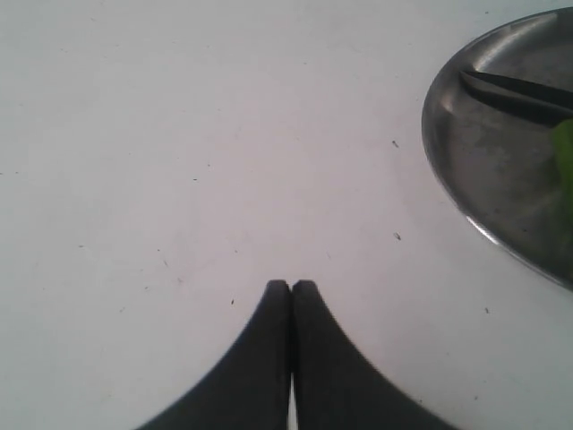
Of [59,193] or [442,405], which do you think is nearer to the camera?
[442,405]

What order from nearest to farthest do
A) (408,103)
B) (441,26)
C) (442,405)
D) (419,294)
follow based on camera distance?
(442,405) < (419,294) < (408,103) < (441,26)

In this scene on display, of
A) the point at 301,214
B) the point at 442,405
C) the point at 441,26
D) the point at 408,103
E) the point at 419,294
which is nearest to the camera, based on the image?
the point at 442,405

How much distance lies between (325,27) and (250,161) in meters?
0.19

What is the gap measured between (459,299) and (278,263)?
0.10 metres

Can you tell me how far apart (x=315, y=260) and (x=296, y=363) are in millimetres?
165

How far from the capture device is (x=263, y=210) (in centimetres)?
28.8

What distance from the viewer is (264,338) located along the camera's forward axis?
0.09 meters

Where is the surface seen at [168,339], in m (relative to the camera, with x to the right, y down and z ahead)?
(-0.063, 0.078, 0.238)

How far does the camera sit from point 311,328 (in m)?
0.09

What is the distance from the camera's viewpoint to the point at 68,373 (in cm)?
23.6

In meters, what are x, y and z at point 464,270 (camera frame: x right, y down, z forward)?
(0.094, 0.040, 0.234)

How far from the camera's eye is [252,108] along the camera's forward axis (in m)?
0.36

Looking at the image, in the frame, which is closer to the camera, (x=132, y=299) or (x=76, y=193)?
(x=132, y=299)

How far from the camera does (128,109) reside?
39.9 centimetres

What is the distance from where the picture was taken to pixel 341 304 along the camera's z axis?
233 mm

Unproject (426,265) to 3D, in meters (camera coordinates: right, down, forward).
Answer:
(0.076, 0.038, 0.239)

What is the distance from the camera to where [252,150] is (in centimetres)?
33.0

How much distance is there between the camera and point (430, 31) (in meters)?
0.39

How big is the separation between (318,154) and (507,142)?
0.12 meters

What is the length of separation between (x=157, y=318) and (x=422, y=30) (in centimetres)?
32.2

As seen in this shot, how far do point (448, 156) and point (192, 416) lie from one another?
0.861 feet

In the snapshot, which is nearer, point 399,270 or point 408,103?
point 399,270
